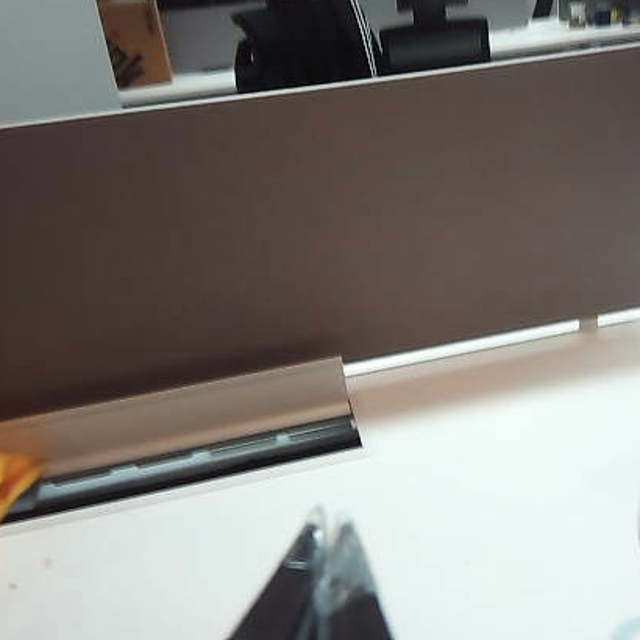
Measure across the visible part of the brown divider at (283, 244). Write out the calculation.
True size ≈ 29.6 cm
Opposite edges: (263, 95), (299, 359)
Apparent size = √((299 − 263)² + (359 − 95)²) = 266 px
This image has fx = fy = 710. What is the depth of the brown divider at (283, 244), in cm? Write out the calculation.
Distance from the camera = focal length × true size ÷ apparent size = 710 × 29.6 ÷ 266 = 79.0 cm
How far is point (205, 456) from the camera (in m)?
0.729
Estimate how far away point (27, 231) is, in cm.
68.1
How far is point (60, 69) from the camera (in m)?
2.121
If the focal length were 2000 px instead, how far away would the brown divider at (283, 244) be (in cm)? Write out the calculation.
Distance from the camera = focal length × true size ÷ apparent size = 2000 × 29.6 ÷ 266 = 222.6 cm
